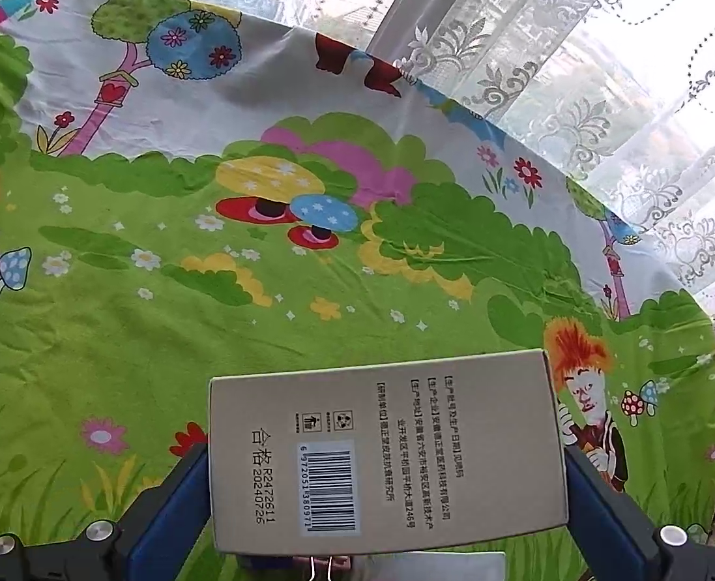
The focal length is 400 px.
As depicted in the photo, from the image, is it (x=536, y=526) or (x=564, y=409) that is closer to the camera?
(x=536, y=526)

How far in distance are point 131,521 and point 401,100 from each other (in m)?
0.415

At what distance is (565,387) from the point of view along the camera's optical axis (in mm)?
329

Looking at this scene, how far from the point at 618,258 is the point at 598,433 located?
0.267 metres

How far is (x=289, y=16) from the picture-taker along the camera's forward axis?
396 mm

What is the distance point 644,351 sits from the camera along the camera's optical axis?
375 millimetres

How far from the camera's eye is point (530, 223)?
414 millimetres

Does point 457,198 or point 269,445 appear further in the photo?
point 457,198

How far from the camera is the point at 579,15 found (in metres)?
0.328

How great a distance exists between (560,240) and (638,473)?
0.278 m

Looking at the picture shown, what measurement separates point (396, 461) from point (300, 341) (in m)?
0.161

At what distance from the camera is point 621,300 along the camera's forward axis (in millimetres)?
431

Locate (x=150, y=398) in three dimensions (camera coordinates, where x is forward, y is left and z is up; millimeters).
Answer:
(191, 113, -55)

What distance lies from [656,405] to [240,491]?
0.443m

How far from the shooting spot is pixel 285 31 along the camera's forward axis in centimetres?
34.4

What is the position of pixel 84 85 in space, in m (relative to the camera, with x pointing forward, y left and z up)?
(0.265, 0.247, 0.190)

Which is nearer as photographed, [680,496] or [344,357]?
[344,357]

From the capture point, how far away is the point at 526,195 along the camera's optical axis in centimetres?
42.5

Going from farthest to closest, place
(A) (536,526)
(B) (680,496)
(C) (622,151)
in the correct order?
(C) (622,151)
(B) (680,496)
(A) (536,526)

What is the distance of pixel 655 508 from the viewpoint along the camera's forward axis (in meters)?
0.283

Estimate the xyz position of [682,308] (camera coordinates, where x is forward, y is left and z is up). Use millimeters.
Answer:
(371, -394, -10)

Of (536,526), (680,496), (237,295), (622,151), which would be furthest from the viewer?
(622,151)

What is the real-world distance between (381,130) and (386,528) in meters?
0.359
